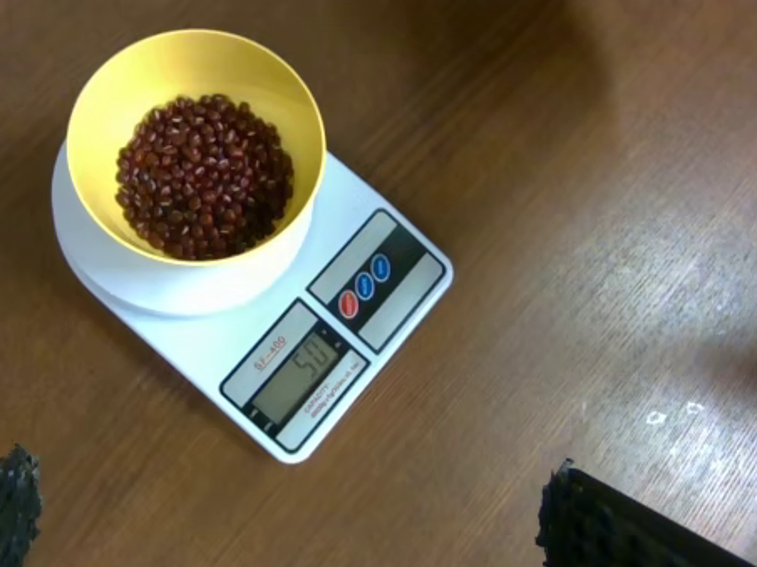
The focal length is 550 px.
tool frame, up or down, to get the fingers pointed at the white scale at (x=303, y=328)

down

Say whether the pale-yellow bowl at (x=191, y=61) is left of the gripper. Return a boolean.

true

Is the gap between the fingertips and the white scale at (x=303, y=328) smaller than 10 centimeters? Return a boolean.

false

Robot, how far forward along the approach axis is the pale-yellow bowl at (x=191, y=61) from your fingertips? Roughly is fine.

9 inches

